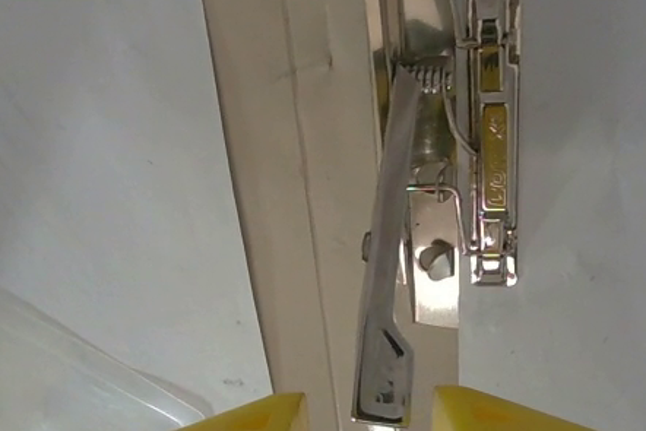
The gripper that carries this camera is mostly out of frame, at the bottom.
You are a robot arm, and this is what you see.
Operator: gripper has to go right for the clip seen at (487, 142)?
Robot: Yep
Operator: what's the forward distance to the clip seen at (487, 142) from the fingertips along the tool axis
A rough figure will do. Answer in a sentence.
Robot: Ignoring sideways offset, the clip seen at (487, 142) is ahead of the fingertips along the approach axis by 2in.
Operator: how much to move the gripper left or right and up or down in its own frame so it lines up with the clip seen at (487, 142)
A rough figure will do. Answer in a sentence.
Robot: To line the gripper up with the clip seen at (487, 142) in its own frame, it should move 1in to the right and 1in up.
